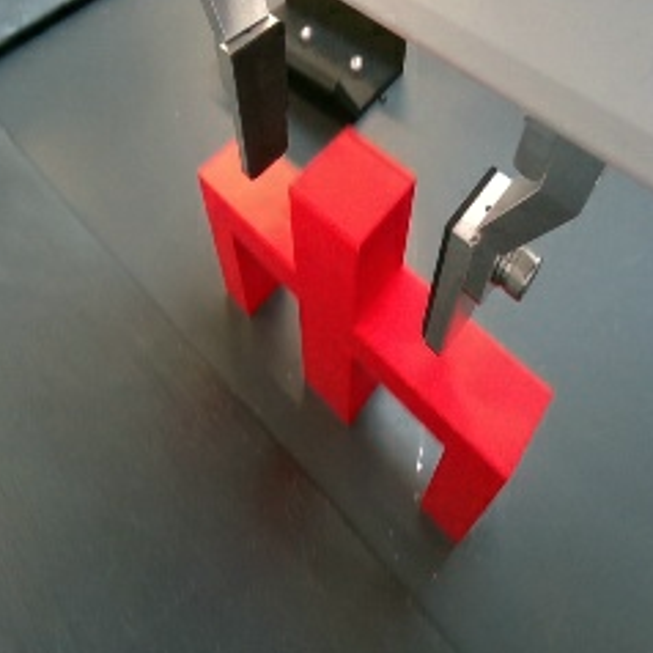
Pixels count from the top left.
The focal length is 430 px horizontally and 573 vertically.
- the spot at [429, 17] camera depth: 3.0 inches
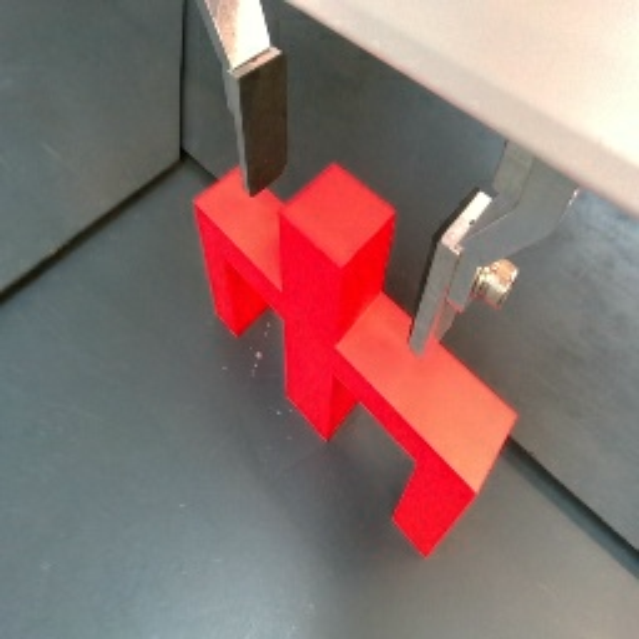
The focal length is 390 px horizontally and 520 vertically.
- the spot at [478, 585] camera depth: 7.0 inches
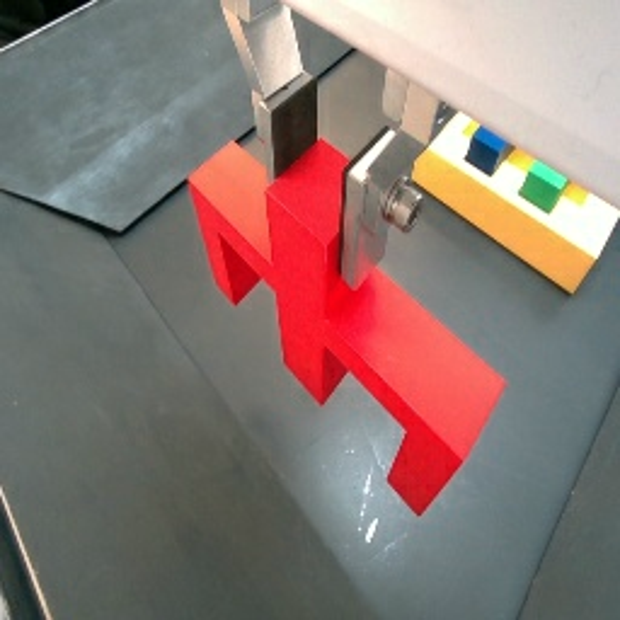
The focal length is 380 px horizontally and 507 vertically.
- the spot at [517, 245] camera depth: 18.3 inches
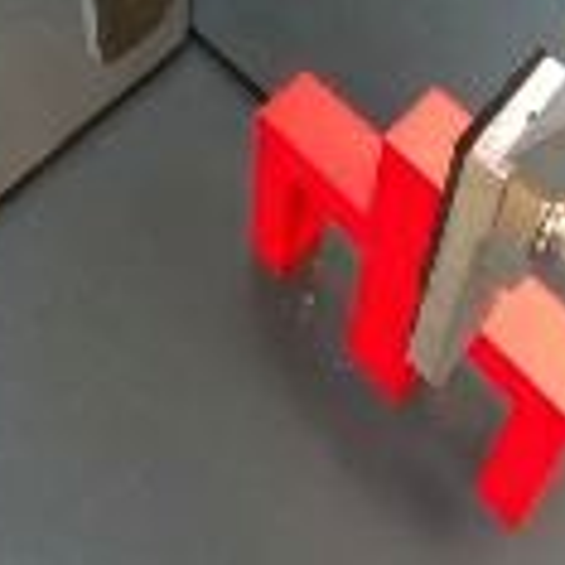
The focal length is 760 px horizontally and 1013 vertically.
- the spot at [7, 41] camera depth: 14.8 inches
